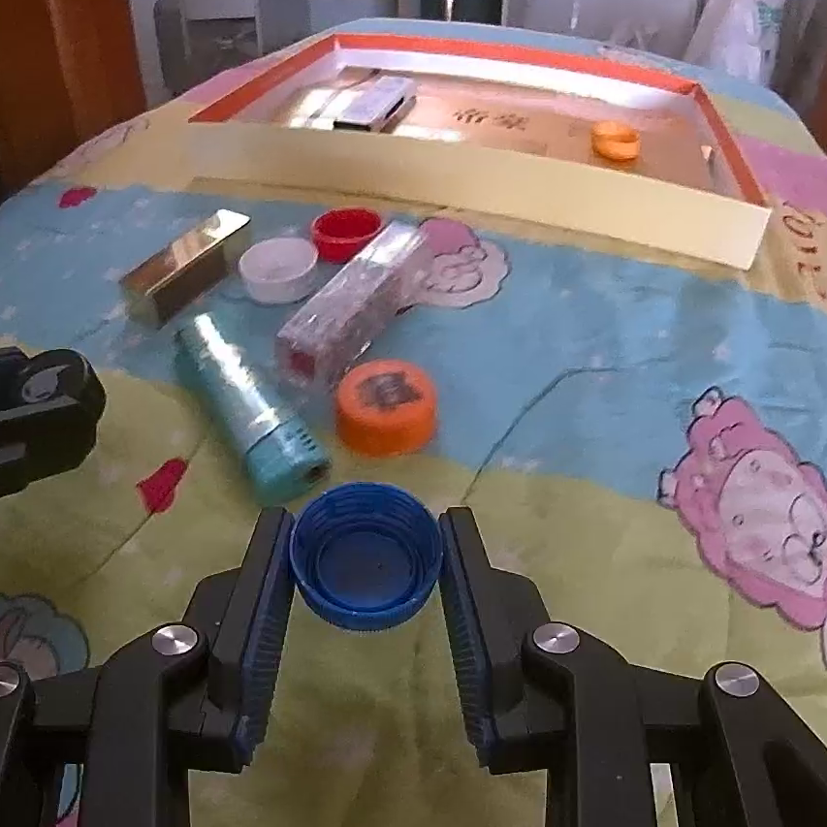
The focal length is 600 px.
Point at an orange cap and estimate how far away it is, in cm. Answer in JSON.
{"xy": [384, 403], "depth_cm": 16.9}
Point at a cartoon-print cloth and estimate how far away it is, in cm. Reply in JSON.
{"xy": [713, 461], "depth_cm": 16.4}
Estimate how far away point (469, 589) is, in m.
0.09
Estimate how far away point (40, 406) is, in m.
0.13
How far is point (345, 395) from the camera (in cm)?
17.3
